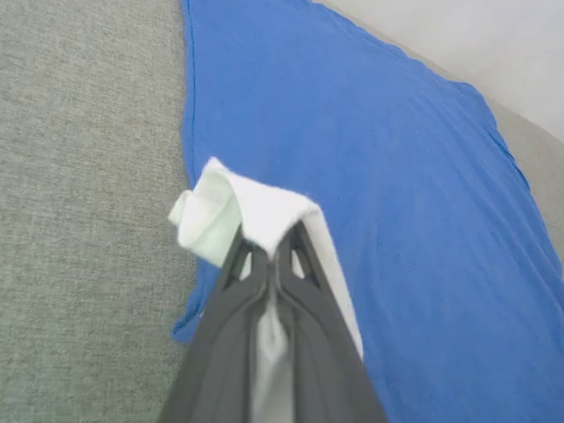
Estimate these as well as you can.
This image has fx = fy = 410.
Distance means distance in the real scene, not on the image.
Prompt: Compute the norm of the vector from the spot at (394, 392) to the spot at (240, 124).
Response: 0.152 meters

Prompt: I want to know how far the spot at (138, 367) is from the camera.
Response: 0.153 meters

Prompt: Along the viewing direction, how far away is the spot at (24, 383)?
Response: 0.135 meters

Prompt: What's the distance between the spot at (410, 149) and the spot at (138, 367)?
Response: 0.234 meters

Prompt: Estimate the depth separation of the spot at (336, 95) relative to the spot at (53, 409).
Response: 0.146 meters

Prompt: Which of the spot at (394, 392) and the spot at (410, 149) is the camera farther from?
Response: The spot at (410, 149)

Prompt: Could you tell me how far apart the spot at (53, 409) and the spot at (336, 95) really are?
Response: 0.232 meters

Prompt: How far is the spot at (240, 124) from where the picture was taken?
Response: 0.217 meters

